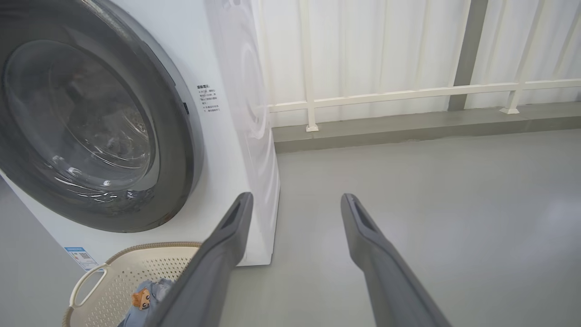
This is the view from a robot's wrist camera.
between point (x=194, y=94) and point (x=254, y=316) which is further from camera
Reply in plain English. Point (x=254, y=316).
